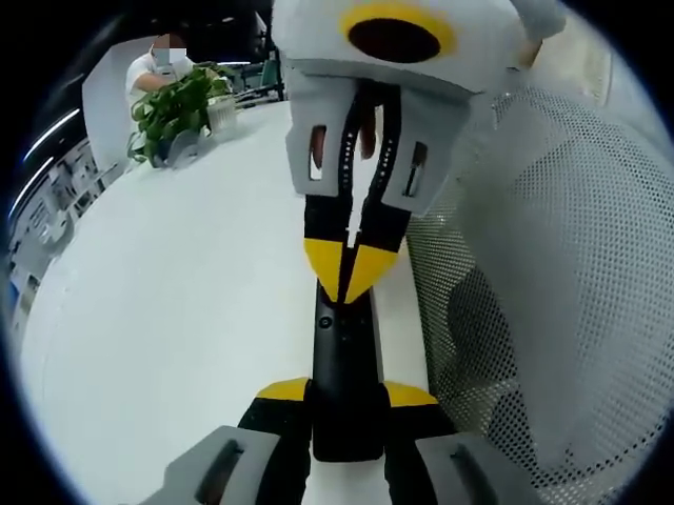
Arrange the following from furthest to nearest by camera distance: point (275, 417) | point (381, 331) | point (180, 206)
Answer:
point (180, 206)
point (381, 331)
point (275, 417)

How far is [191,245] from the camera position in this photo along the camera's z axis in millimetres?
207

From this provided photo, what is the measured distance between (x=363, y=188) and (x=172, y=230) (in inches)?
10.51

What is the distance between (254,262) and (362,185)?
0.17 m

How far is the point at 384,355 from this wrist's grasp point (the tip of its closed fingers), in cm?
3.1

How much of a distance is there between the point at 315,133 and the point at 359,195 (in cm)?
18.0

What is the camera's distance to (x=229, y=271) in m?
0.18

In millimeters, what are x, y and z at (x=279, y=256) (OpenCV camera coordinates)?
(-64, -14, 197)

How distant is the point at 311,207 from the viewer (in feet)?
0.35

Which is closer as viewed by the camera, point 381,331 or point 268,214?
point 381,331

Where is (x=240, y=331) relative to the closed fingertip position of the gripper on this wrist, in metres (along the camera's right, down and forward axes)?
(-0.079, -0.006, 0.023)

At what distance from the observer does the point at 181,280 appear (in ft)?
0.57

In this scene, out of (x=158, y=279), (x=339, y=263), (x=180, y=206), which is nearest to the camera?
(x=339, y=263)

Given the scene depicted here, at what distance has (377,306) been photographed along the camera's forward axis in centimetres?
16.5

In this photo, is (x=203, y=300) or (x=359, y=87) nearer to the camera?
(x=359, y=87)

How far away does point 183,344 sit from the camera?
135 millimetres

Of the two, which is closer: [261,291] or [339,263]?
[339,263]

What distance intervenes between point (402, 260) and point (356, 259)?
0.09m

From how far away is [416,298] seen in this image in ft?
0.56

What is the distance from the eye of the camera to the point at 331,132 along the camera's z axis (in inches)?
3.38

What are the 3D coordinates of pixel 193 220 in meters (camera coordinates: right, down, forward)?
(-0.209, -0.069, 0.238)

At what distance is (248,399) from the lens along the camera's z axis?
11.6cm

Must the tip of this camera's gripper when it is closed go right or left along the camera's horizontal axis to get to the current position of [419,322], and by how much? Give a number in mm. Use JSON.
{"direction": "right", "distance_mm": 54}

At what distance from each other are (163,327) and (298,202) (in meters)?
0.20

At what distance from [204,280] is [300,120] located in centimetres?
16.6

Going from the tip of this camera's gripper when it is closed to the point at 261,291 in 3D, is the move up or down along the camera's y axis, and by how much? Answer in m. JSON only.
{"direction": "up", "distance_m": 0.034}

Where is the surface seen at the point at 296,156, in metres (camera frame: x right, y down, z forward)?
(-0.025, -0.055, 0.094)
